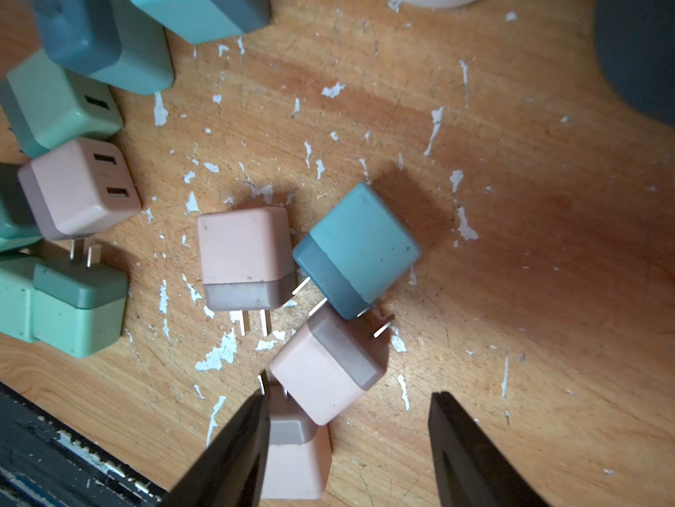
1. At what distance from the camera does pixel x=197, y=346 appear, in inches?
About 7.2 inches.
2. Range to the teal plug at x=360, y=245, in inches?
About 4.8 inches.
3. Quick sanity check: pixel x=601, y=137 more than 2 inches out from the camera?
Yes.
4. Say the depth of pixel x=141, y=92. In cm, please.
About 15.8 centimeters.
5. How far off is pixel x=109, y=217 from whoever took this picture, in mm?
About 163 millimeters.
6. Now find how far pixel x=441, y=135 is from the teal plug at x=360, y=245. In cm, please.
About 6.4 centimeters.
